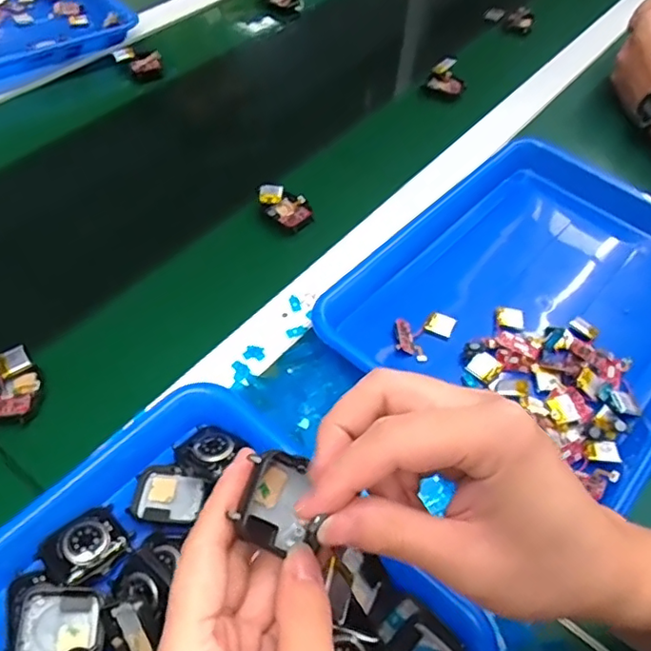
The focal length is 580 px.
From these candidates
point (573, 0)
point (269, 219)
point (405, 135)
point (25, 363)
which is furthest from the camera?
point (573, 0)

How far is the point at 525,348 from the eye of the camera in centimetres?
43.7

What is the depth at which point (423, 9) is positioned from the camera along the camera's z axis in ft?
3.950

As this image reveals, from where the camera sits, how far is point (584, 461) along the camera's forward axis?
39.5 centimetres

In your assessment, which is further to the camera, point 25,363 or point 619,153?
point 619,153

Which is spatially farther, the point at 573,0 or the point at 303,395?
the point at 573,0

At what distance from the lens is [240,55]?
4.267 ft

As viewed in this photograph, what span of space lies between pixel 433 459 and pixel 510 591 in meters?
0.055

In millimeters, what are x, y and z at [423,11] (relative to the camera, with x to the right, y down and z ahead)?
(202, -649, 1209)

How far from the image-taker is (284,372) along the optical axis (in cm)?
43.5

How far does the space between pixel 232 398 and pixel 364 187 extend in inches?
10.67

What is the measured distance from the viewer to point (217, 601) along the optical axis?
20.4 centimetres

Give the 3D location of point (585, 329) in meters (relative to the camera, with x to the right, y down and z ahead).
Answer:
(0.206, 0.003, 0.462)

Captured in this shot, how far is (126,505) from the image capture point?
0.361 meters

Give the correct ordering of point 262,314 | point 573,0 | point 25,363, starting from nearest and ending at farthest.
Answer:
point 25,363, point 262,314, point 573,0

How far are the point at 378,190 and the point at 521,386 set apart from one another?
9.77 inches

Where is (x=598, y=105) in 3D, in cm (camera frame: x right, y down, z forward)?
(31.4, -25.3, 67.2)

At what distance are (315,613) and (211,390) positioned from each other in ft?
0.649

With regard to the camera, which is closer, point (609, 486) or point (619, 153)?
point (609, 486)

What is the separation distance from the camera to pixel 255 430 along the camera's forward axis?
1.246 feet

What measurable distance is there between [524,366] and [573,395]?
0.039 m

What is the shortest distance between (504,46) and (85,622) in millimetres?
748

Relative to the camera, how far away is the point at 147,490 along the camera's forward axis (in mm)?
364
